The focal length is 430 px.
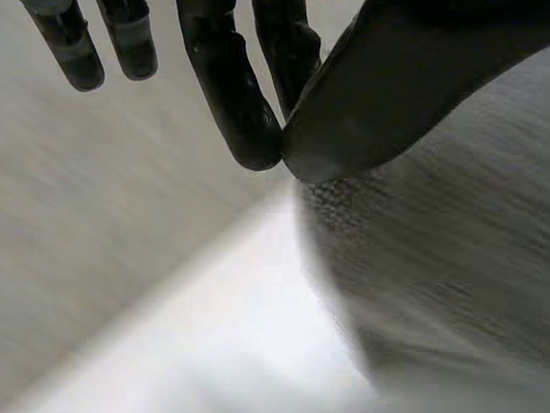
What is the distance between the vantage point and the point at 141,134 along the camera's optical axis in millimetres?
546

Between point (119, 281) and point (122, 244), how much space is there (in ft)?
0.15

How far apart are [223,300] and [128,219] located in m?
0.17

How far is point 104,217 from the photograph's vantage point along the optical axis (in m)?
0.53

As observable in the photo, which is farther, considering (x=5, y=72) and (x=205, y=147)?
(x=205, y=147)

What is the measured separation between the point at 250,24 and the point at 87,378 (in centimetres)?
51.5

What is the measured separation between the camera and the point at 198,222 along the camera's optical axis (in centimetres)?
59.2

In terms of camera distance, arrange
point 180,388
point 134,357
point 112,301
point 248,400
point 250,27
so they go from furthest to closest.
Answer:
point 250,27
point 112,301
point 134,357
point 180,388
point 248,400

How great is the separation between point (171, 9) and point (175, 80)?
3.74 inches

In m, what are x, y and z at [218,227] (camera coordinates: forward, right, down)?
(0.608, -0.081, 0.029)

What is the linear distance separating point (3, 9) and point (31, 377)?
1.387ft

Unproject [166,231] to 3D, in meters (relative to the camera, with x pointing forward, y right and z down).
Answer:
(0.568, -0.146, 0.033)

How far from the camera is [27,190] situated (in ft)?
1.58

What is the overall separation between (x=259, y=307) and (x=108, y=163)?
269mm

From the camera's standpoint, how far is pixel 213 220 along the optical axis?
60.4 cm

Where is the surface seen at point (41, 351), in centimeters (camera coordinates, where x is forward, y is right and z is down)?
(49.5, -27.6, 17.2)

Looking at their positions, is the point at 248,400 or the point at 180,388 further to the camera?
the point at 180,388

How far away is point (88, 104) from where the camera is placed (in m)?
0.51

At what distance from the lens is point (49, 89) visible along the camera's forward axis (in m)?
0.49

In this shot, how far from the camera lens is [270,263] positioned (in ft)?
1.58

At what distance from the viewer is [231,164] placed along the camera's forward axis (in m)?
0.61

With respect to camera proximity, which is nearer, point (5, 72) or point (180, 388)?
point (180, 388)

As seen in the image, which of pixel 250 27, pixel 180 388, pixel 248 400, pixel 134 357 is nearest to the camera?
pixel 248 400
